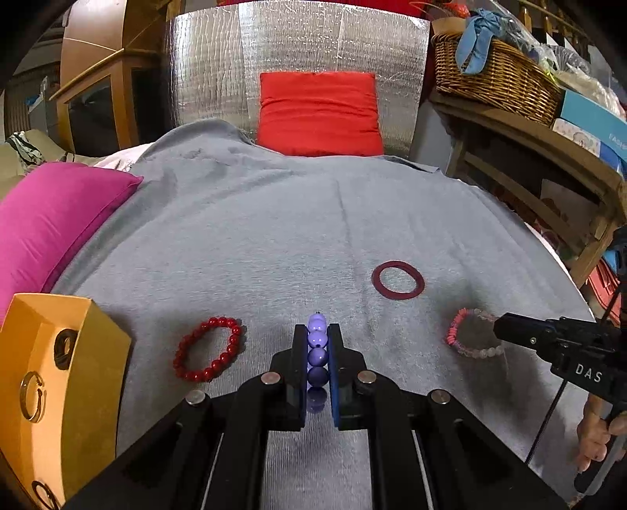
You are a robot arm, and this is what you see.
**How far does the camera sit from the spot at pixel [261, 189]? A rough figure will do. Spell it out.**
Fifteen inches.

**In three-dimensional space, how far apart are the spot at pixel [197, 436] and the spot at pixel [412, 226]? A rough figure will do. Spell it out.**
Thirteen inches.

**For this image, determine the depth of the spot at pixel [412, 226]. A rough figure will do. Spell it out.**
Thirteen inches.

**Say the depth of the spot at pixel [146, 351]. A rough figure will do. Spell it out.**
Seven inches.

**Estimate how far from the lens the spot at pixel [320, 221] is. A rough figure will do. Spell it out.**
Twelve inches.

